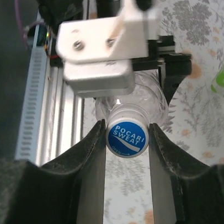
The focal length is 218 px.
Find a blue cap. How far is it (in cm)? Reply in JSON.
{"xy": [127, 135], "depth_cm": 11.5}
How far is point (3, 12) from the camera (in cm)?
57.8
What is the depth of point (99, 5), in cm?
20.0
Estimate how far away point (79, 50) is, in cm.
12.9
